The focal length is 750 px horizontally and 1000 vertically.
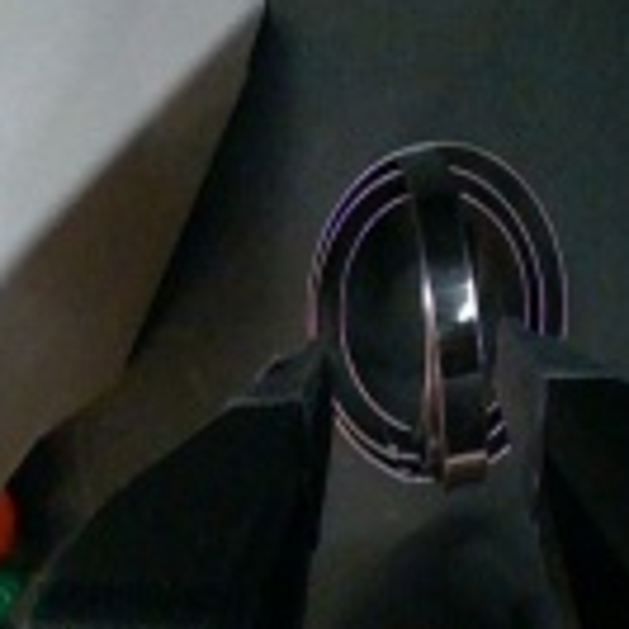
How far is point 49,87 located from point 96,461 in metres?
0.111

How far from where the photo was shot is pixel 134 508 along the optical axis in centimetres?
8.9

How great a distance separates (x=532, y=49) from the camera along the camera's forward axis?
22.8cm

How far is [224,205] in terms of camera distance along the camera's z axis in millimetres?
238

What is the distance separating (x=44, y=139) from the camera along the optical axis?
0.154 meters

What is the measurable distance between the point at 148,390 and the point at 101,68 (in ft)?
0.303

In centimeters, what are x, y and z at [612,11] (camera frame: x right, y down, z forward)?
(9.4, -7.2, 22.5)

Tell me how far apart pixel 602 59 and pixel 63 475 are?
200mm

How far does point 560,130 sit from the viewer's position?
0.229m

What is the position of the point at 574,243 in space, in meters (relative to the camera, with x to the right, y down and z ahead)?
(0.083, -0.017, 0.231)

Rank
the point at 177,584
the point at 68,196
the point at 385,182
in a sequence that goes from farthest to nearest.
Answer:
the point at 385,182 → the point at 68,196 → the point at 177,584

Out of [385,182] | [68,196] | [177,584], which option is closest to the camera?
[177,584]

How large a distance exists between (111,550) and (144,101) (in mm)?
110

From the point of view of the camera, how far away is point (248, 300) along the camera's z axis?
23.9cm

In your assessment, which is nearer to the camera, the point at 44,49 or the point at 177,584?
the point at 177,584

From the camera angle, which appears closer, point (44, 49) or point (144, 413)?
point (44, 49)

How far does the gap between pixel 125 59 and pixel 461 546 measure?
0.150 meters

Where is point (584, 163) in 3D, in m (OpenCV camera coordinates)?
(0.086, -0.036, 0.229)

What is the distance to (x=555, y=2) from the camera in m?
0.226

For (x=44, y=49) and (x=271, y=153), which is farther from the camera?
(x=271, y=153)

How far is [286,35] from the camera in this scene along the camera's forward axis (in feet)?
0.763

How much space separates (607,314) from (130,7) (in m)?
0.158

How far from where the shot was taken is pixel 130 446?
0.808ft
